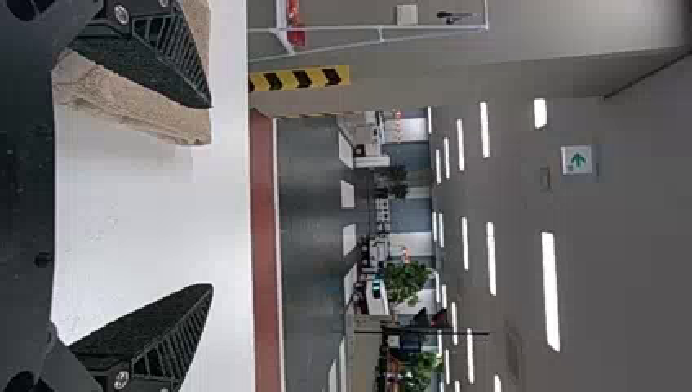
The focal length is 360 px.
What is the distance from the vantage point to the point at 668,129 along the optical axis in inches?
83.47

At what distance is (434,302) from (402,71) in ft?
27.998

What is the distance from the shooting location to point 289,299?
3.424 meters

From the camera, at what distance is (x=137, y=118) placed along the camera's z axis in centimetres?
30.6

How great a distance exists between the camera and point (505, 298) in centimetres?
562.5

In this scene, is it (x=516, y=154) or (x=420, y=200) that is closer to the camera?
(x=516, y=154)

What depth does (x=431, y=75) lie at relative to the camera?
219.2cm

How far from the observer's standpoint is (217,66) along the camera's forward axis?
509 mm

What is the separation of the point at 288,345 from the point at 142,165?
3.274m

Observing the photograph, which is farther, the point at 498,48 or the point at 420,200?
the point at 420,200

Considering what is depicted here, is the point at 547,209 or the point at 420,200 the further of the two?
the point at 420,200

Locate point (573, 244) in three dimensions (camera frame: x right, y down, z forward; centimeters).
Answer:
(211.4, 47.2, 334.4)

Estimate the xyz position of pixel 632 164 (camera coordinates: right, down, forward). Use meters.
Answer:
(1.960, -0.212, 2.447)

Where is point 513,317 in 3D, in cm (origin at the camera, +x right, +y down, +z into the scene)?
(240.3, 182.7, 522.7)

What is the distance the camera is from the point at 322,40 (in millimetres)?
2204

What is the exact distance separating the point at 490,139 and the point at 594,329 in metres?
3.804

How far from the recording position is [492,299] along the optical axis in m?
6.361

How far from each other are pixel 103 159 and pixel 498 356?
6916 millimetres

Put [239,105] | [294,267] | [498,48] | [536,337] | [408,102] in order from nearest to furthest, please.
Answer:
[239,105] → [498,48] → [408,102] → [294,267] → [536,337]

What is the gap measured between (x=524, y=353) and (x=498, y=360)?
1381 millimetres

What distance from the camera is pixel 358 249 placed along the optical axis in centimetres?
885.0

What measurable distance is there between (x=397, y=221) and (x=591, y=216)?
22.666ft

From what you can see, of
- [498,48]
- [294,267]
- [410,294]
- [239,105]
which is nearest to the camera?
[239,105]
